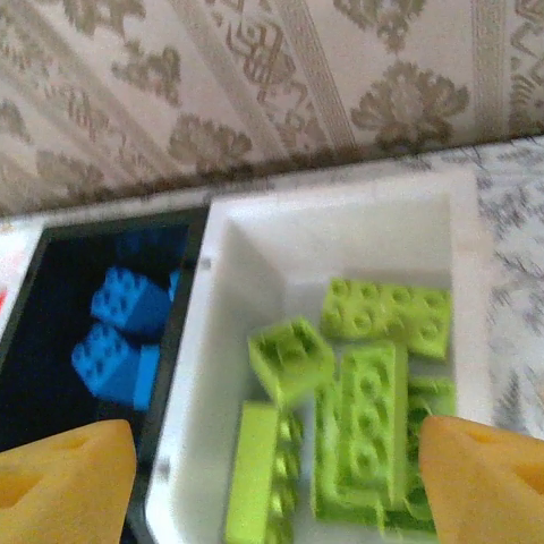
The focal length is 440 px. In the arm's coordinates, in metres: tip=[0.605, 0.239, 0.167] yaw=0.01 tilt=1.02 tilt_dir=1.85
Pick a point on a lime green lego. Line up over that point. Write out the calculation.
Lime green lego: at (262, 503)
Where the gripper would land: (382, 480)
Gap right in the picture ≈ -0.053 m
Gap up in the picture ≈ -0.006 m
Picture right, in the arm's axes = (cos(yaw), sin(yaw)) = (cos(0.01), sin(0.01)) = (1.000, 0.010)
Picture up, in the arm's axes = (-sin(yaw), cos(yaw)) = (-0.010, 1.000)
Move = gap right × picture right + gap up × picture up = -0.053 × (1.000, 0.010) + (-0.006) × (-0.010, 1.000) = (-0.053, -0.007) m
Goal = tip + move = (0.605, 0.239) + (-0.053, -0.007) = (0.552, 0.232) m
Distance to move = √((-0.053)² + (-0.007)²) = 0.053 m
Already lined up (within 0.02 m)? 0.053 ≥ 0.02, so no
